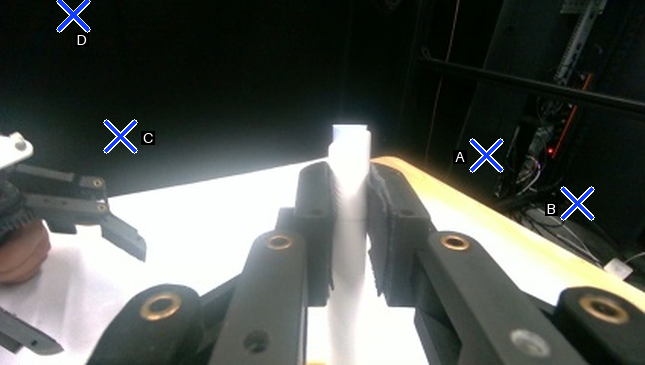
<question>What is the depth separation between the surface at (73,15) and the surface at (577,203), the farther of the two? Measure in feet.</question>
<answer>3 ft</answer>
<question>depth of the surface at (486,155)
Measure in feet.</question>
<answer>5 ft</answer>
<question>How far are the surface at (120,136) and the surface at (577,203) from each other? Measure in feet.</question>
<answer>6 ft</answer>
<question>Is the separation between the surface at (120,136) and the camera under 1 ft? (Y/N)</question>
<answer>N</answer>
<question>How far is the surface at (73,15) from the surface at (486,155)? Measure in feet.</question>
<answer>5 ft</answer>
